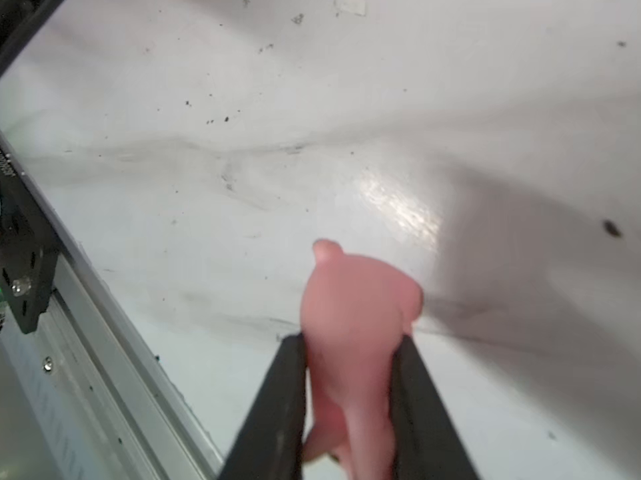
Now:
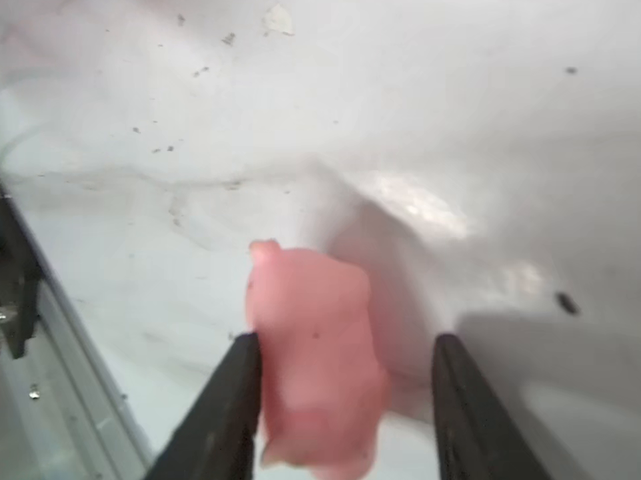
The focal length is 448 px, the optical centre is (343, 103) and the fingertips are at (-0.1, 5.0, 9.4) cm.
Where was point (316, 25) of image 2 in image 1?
[387, 7]
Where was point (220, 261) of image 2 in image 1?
[276, 220]
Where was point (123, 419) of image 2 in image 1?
[153, 382]
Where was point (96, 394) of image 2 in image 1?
[120, 361]
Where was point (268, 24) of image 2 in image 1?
[340, 6]
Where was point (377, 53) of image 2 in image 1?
[447, 31]
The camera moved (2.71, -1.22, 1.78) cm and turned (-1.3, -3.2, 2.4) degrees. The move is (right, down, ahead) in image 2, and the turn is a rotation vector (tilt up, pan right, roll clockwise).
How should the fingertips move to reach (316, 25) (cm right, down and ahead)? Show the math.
In image 1: (387, 7)
Lens distortion: small
Corrected for the turn = (387, 7) rotated by (1.3, 3.2, -2.4) degrees = (408, -7)
Parallax in x = 408 - 316 = 92 px
Pixels from centre = 408 - 343 = 65 px
Depth = (focal length * move right - pixels from centre * move ahead) / parallax = (448 * 2.71 - 65 * 1.78) / 92 = (1214.08 - 115.7) / 92 = 1098.38 / 92 = 11.9 cm
Right of the camera ~ -0.7 cm
Down from the camera ~ -1.9 cm
Offset = (right, down, depth) - fingertips = (-0.7, -1.9, 11.9) - (-0.1, 5.0, 9.4) = (-0.6, -6.9, 2.5) cm
Between the fingers? no
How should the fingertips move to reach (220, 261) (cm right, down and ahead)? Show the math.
In image 1: (276, 220)
Lens distortion: small
Corrected for the turn = (276, 220) rotated by (1.3, 3.2, -2.4) degrees = (306, 211)
Parallax in x = 306 - 220 = 86 px
Pixels from centre = 306 - 343 = -37 px
Depth = (focal length * move right - pixels from centre * move ahead) / parallax = (448 * 2.71 - (-37) * 1.78) / 86 = (1214.08 - (-65.86)) / 86 = 1279.94 / 86 = 14.9 cm
Right of the camera ~ -4.1 cm
Down from the camera ~ 5.0 cm
Offset = (right, down, depth) - fingertips = (-4.1, 5.0, 14.9) - (-0.1, 5.0, 9.4) = (-4.0, 0.0, 5.5) cm
Between the fingers? no
